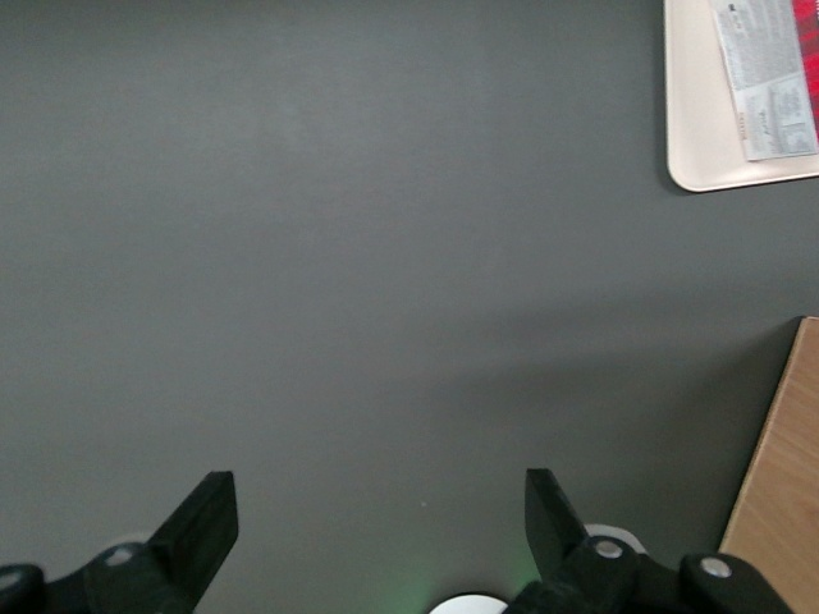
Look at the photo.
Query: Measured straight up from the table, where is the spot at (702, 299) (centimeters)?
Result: around 0.0 cm
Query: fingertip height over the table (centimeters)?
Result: around 41.7 cm
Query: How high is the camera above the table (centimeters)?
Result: around 56.1 cm
